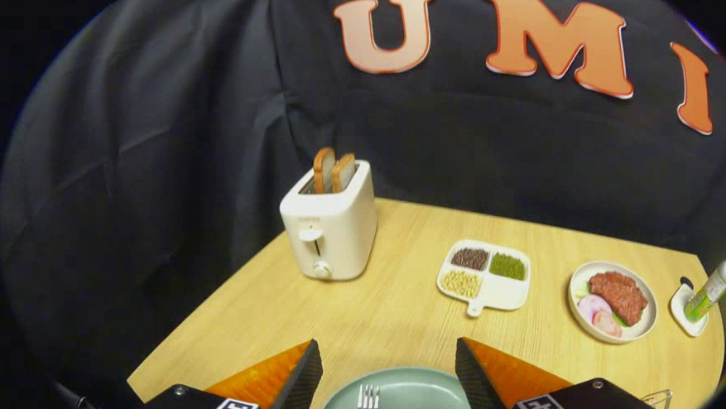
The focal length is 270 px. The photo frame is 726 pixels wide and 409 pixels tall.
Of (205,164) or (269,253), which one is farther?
(205,164)

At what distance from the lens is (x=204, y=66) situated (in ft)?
2.158

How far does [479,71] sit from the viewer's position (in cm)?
54.4

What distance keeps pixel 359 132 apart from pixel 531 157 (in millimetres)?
517

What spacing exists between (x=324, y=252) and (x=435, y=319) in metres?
0.222

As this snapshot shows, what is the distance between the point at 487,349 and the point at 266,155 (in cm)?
94.3

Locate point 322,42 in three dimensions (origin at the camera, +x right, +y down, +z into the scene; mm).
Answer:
(-146, -610, 729)

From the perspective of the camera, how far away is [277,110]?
0.886 m

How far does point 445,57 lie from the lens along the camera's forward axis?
0.571m

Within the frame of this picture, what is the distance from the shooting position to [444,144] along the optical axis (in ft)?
2.296

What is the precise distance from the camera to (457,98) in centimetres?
61.4

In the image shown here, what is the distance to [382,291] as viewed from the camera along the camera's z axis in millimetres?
453

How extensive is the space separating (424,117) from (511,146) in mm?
246

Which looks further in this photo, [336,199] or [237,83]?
[237,83]

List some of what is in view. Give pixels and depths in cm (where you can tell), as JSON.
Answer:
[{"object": "white toaster", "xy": [330, 226], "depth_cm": 42.2}, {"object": "wire cutlery holder", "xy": [659, 398]}, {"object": "white holder", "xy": [689, 324]}]

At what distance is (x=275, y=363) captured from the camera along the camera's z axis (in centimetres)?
10.2

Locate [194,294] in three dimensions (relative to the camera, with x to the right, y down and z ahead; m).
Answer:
(-0.640, 0.355, 0.814)

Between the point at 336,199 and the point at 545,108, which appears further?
the point at 545,108
